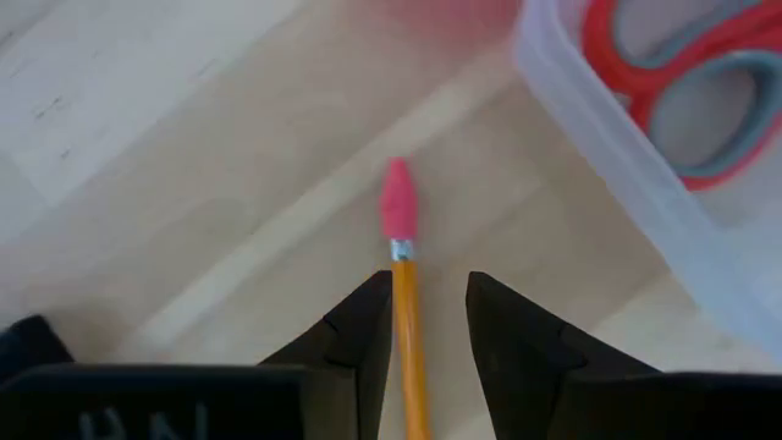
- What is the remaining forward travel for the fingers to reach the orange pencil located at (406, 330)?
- Approximately 0.4 inches.
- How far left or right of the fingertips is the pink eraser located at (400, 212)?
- Left: 0.3 inches.
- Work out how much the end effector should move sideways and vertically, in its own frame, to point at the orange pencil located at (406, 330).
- Left: 0.3 inches, then down: 0.8 inches.
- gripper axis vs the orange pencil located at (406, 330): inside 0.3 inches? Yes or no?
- No.
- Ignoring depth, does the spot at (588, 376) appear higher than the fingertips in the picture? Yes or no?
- No.
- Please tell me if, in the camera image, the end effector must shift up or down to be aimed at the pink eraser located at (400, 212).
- Up.
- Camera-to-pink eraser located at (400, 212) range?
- Approximately 4.8 inches.
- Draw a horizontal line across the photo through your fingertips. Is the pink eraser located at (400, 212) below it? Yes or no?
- No.
